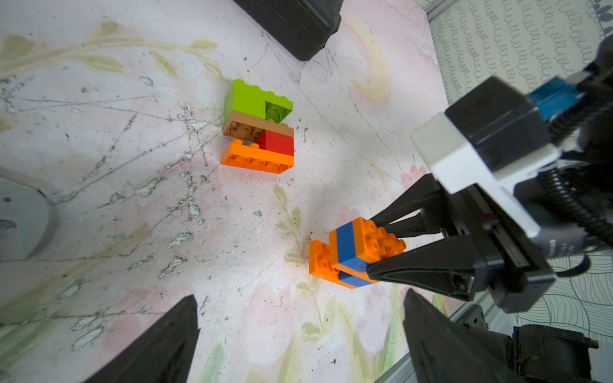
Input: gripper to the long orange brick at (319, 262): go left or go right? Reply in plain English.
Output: To center on the long orange brick at (319, 262), the arm must translate right.
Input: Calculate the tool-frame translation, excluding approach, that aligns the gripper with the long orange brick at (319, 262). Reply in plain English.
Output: In the tool frame, pointing the fingers straight at the long orange brick at (319, 262) calls for a shift of 0.02 meters right and 0.07 meters down.
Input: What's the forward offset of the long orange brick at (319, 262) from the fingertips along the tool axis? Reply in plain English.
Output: Depth-wise, along the approach, the long orange brick at (319, 262) lies in front of the fingers by 0.09 meters.
